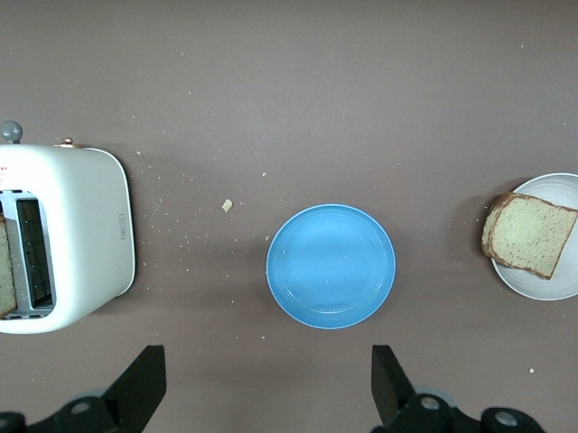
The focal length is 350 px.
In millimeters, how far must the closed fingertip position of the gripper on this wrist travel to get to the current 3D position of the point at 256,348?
446

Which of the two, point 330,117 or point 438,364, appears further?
point 438,364

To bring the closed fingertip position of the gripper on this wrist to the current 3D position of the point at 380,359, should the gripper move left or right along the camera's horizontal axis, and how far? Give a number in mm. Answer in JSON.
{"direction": "right", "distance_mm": 45}

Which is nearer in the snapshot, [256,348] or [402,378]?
[402,378]

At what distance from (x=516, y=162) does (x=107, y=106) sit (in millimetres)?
632

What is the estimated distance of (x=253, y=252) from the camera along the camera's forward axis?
55.9 centimetres

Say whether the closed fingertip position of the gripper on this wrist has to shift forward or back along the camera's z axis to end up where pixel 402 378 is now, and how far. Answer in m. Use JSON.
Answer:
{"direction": "back", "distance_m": 0.045}

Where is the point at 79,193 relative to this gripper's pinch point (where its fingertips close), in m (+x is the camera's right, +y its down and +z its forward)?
(-0.243, -0.094, 0.248)

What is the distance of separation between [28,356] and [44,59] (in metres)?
0.480

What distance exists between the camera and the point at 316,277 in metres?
0.559

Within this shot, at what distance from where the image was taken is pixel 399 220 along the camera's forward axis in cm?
55.1

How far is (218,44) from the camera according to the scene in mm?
515

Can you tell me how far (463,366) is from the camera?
0.583m

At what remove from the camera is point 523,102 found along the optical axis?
52.4 cm

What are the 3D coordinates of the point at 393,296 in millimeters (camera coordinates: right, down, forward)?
(165, 124, 568)

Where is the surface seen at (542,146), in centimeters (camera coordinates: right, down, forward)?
(38.5, -11.4, 53.3)

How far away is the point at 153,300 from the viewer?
57.0 cm

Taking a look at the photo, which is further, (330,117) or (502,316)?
(502,316)

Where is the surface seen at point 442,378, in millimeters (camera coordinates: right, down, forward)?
(255, 267, 586)

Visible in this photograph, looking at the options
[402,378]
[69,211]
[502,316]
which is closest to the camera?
[402,378]

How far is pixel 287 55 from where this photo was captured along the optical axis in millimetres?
517

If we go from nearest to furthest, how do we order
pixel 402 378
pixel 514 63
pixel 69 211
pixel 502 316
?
pixel 402 378
pixel 69 211
pixel 514 63
pixel 502 316

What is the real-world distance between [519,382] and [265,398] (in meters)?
0.432

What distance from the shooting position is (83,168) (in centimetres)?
43.3

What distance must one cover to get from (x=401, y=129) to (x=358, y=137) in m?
0.066

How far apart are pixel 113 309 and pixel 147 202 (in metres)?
0.190

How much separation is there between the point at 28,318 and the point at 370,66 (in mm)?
558
